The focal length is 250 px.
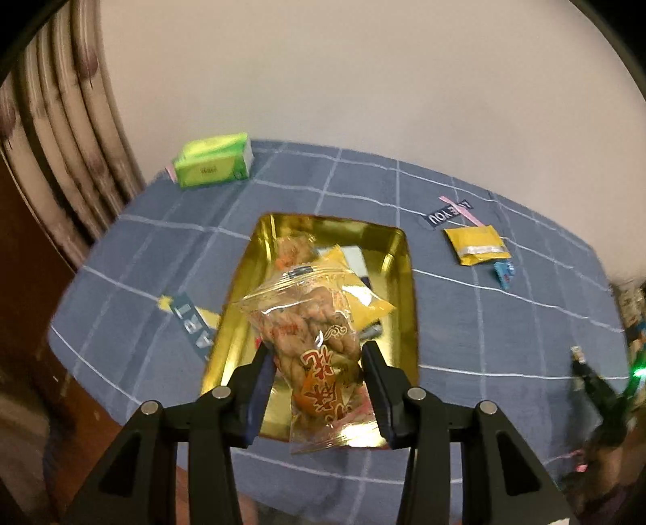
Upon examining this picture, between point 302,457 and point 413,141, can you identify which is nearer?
point 302,457

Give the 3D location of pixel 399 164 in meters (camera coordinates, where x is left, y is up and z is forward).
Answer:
(-0.172, 0.244, 0.468)

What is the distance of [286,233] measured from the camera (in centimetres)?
30.8

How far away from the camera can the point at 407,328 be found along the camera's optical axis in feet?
0.769

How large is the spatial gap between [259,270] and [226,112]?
455 millimetres

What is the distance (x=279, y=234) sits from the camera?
0.310 m

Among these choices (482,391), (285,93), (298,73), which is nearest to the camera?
(482,391)

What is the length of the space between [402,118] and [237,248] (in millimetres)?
404

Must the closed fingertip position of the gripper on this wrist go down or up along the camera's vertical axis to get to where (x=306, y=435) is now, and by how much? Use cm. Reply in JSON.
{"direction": "down", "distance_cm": 3.8}

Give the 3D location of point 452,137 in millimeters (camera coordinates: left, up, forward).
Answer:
(-278, 294, 397)

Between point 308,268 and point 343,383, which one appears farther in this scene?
point 308,268

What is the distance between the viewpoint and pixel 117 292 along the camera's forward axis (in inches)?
10.63

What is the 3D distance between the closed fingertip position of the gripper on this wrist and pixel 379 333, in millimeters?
134

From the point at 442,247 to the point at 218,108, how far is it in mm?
576

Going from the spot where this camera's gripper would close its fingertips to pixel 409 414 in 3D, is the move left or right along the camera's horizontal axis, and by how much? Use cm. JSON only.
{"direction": "right", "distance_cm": 3.0}

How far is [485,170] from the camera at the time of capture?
1.387ft

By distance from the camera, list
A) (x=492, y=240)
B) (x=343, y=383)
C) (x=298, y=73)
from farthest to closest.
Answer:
(x=298, y=73) → (x=492, y=240) → (x=343, y=383)

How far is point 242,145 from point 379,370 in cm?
42.7

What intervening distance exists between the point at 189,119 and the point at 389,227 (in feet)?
1.959

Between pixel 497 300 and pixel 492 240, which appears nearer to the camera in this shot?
pixel 497 300

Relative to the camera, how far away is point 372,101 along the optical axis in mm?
392

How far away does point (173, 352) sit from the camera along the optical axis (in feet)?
0.760

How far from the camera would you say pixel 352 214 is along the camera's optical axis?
1.196 feet

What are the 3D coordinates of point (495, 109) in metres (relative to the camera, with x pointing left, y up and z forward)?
(-0.352, 0.337, 0.308)

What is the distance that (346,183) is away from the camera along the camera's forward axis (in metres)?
0.412

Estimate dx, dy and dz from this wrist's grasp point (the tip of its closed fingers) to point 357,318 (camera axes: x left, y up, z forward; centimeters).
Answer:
(-3.7, -0.2, 9.9)

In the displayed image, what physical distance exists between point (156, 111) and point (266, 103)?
360mm
